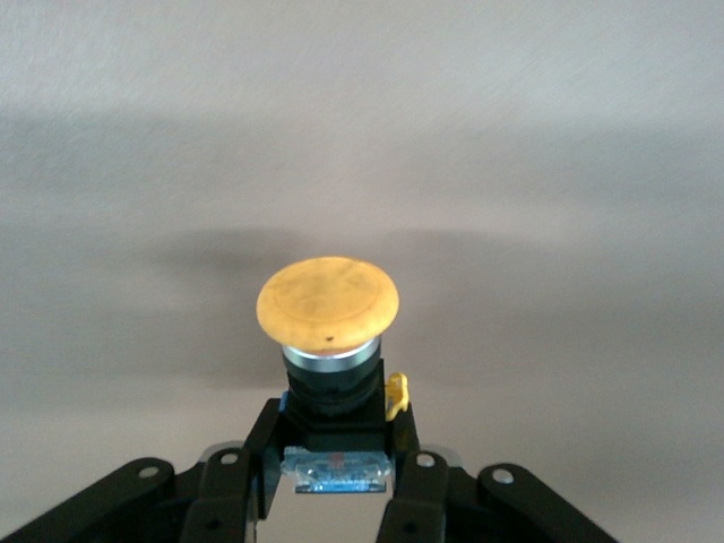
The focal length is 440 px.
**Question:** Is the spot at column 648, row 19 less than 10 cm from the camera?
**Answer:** no

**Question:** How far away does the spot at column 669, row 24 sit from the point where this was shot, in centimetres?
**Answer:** I'd estimate 17.8 cm.

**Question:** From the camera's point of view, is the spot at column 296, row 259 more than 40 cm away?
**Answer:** no

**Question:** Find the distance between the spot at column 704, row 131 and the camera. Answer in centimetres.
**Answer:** Somewhere near 19.4 cm.

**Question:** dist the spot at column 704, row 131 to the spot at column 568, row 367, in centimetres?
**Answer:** They're about 12.7 cm apart.

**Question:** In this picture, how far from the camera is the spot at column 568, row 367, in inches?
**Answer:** Its depth is about 9.2 in.

